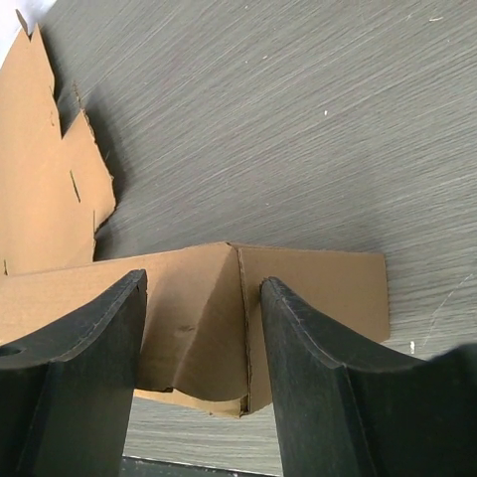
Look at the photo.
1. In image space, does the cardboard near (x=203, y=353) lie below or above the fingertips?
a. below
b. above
a
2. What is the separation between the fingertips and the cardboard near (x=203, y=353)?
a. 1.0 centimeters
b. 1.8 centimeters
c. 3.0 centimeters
c
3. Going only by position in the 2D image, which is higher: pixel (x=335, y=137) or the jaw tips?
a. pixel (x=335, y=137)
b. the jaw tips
a
